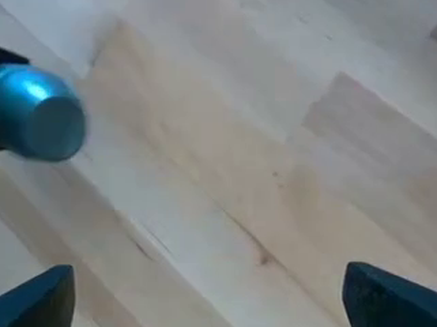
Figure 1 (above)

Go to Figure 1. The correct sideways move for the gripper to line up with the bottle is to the left.
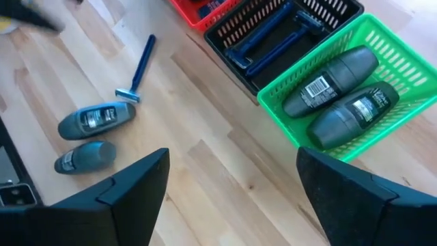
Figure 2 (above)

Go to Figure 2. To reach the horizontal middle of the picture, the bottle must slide left.
